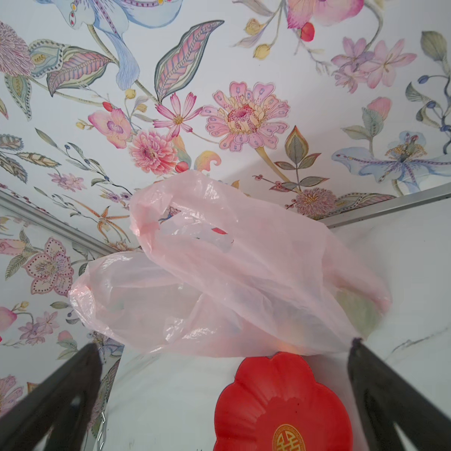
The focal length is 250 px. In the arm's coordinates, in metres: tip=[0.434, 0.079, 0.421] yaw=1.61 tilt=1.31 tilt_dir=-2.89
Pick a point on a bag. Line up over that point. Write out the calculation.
Bag: at (239, 274)
Where the gripper would land: (422, 435)
Gap right in the image ≈ -0.080 m
Gap up in the image ≈ 0.128 m
Image right, in the arm's axes = (cos(yaw), sin(yaw)) = (cos(1.61), sin(1.61)) = (-0.039, 0.999)
Image up, in the arm's axes = (-sin(yaw), cos(yaw)) = (-0.999, -0.039)
Move = gap right · image right + gap up · image up = -0.080 · (-0.039, 0.999) + 0.128 · (-0.999, -0.039) = (-0.125, -0.085) m
Target = tip + move = (0.434, 0.079) + (-0.125, -0.085) = (0.309, -0.006) m
Distance to move = √((-0.125)² + (-0.085)²) = 0.151 m
Already lined up (within 0.02 m)? 0.151 ≥ 0.02, so no
